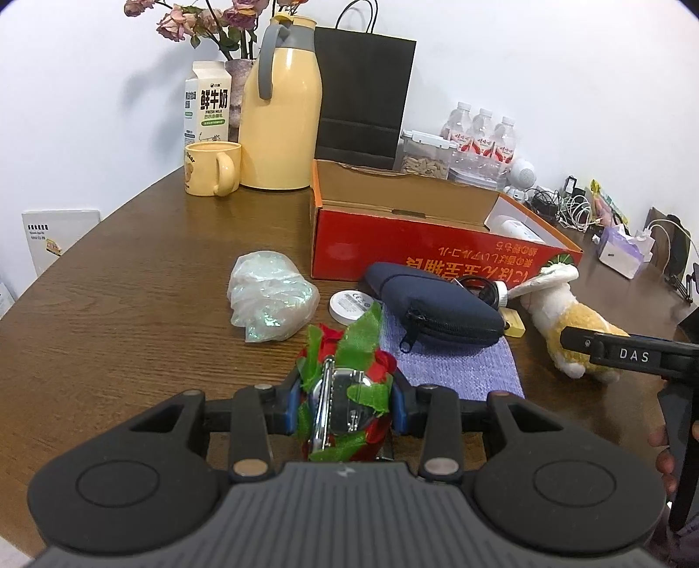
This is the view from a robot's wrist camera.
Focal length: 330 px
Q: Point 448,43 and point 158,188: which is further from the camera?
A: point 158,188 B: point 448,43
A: B
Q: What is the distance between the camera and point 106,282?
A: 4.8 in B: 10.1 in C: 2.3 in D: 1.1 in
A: B
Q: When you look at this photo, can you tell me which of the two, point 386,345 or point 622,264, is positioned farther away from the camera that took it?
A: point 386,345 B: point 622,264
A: B
